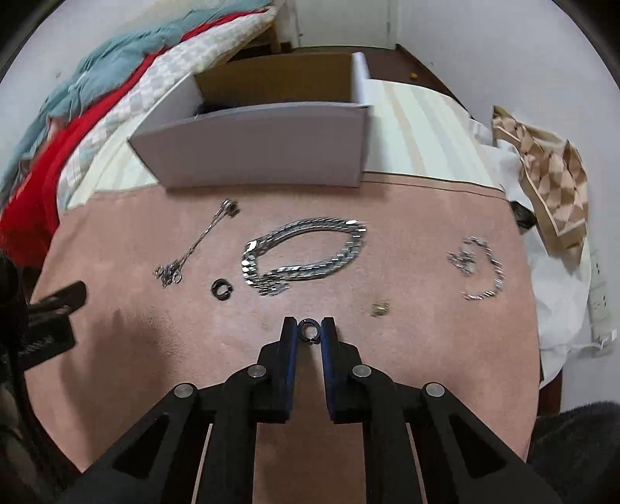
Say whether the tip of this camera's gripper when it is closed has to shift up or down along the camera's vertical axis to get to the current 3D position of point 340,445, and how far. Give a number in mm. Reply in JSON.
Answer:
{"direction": "down", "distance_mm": 63}

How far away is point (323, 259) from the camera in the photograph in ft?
0.482

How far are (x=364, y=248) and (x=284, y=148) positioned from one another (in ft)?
0.270

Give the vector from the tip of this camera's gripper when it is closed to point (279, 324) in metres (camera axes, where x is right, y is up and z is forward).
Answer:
(-0.017, 0.002, 0.003)

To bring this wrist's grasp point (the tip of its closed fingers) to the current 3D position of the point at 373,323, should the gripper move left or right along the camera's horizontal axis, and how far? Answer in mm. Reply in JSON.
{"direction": "right", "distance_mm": 36}

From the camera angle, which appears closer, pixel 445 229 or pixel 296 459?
pixel 296 459

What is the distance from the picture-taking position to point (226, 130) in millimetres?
127

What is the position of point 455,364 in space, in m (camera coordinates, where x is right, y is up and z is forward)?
(0.087, -0.060, 0.113)

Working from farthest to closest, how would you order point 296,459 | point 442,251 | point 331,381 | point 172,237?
point 172,237 > point 442,251 > point 296,459 > point 331,381

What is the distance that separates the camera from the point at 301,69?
0.563 ft

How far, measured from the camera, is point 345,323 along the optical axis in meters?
0.130

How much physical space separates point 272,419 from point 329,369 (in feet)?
0.092

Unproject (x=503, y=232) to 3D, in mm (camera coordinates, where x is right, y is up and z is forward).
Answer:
(158, 25, 144)

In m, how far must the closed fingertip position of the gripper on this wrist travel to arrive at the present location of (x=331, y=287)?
0.028

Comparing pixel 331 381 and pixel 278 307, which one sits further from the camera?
pixel 278 307

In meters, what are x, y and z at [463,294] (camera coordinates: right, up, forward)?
(0.100, -0.020, 0.129)

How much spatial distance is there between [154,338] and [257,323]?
78mm

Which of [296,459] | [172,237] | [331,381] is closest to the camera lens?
[331,381]

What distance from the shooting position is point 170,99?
0.154 m

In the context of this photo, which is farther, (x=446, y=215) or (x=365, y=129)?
(x=446, y=215)

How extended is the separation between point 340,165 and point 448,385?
15.5 cm

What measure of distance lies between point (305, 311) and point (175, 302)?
89mm

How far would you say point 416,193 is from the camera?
163 millimetres

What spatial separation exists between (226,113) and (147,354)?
0.164 m

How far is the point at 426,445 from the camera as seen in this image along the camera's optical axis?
47mm

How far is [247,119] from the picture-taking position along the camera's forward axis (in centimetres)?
11.9

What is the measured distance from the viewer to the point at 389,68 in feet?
3.757
